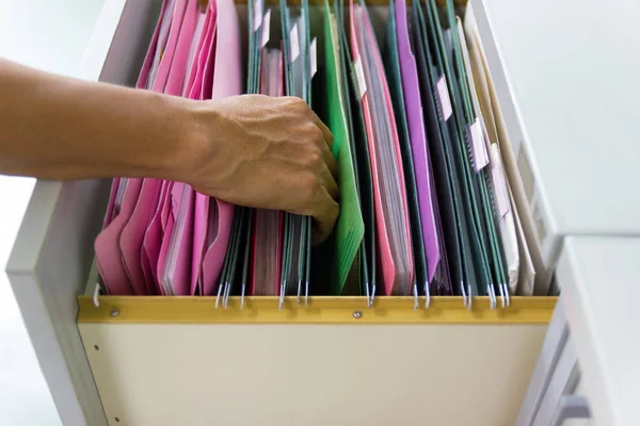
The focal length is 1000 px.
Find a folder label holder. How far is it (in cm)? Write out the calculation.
Location: (478, 146)
Edges: (476, 117), (481, 169)
Span in pixels = √((481 - 476)² + (169 - 117)²) = 52 px
Physical span ≈ 4.2 cm
Distance = focal length × physical span / span in pixels = 1000 × 4.2 / 52 = 80.8 cm
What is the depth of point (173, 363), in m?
0.766
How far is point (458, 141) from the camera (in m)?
0.818
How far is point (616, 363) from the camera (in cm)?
59.0
